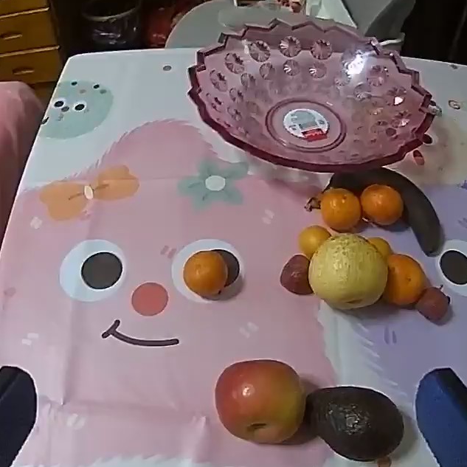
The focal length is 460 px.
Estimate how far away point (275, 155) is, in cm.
43.9
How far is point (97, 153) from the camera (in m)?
0.520
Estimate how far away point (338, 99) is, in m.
0.556
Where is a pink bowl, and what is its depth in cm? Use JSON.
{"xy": [316, 97], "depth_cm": 56.4}
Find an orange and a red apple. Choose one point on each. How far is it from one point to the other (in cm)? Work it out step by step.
Orange: at (406, 277), depth: about 38.4 cm
Red apple: at (258, 394), depth: about 31.2 cm
Gap in the image plane: about 15.9 cm
Depth gap = 38.4 - 31.2 = 7.2 cm
Straight-line distance = sqrt(gap in the image plane^2 + depth gap^2) = sqrt(15.9^2 + 7.2^2) = 17.5 cm
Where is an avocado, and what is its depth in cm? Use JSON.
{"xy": [361, 424], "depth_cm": 30.8}
